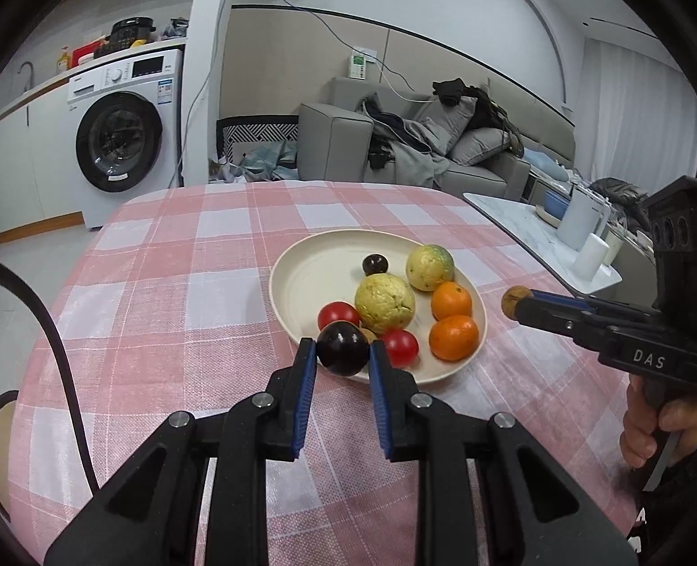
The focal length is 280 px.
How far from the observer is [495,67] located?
1.57m

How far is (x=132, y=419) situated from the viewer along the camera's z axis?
0.416 feet

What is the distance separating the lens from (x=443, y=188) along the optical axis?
1292 mm

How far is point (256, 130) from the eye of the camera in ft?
4.84

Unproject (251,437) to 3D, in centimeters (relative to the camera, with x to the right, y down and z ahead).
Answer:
(-2.6, 4.2, 6.3)

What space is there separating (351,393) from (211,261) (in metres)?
0.20

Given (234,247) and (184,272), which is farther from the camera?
(234,247)

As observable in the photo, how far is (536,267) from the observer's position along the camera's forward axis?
0.39m

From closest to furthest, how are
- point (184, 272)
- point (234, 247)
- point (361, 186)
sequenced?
point (184, 272) → point (234, 247) → point (361, 186)

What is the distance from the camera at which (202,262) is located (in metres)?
0.27

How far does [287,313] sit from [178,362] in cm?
9.8

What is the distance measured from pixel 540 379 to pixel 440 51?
222.5 centimetres

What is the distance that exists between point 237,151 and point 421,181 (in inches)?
45.09

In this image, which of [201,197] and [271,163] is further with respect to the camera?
[271,163]

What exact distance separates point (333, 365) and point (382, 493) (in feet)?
0.31

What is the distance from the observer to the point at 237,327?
0.21 m

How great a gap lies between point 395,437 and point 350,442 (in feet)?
0.34

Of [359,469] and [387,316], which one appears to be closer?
[359,469]

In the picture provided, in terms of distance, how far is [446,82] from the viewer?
4.202 feet

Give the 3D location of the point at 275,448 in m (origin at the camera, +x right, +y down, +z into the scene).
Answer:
(-0.020, 0.048, 0.067)

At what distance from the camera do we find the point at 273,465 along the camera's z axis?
134mm

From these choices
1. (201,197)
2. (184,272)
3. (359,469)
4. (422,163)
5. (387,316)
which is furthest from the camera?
(422,163)

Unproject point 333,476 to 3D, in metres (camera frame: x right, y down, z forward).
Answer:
(-0.008, 0.116, 0.136)
